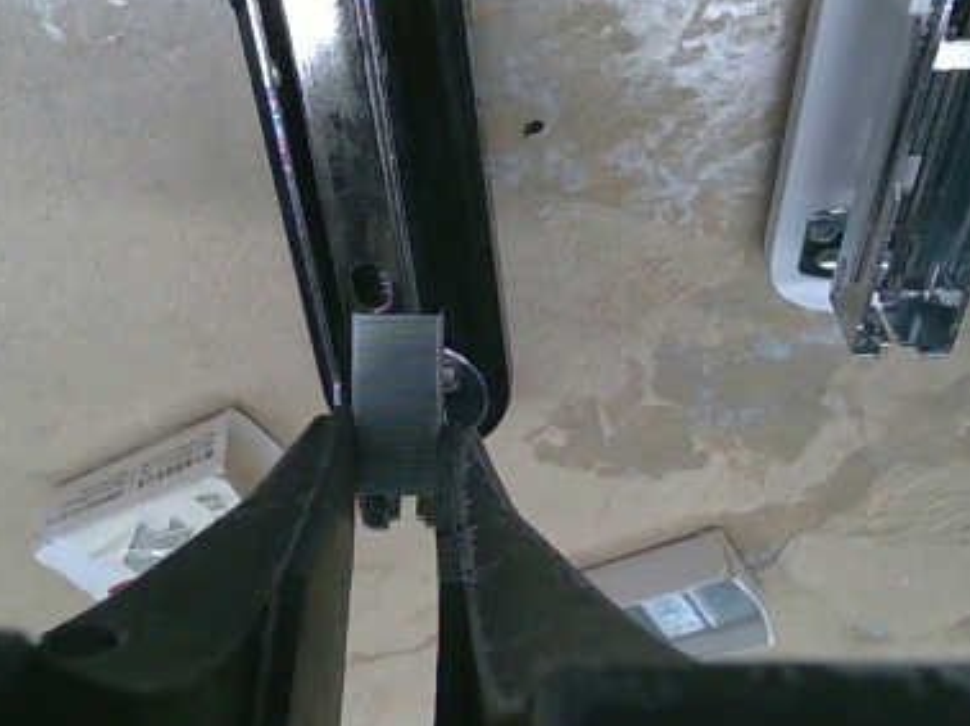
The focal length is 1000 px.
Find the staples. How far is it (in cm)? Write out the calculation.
Location: (396, 365)
Edge pixels: (399, 314), (399, 496)
Size in pixels = 496 - 314 = 182 px
Real size: about 2.7 cm
Distance from the camera = focal length * real size / size in pixels = 1000 * 2.7 / 182 = 14.8 cm
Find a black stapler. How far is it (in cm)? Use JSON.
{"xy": [347, 32], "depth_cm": 12.3}
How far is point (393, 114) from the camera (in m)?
0.135
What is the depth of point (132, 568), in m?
0.216
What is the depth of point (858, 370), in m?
0.194
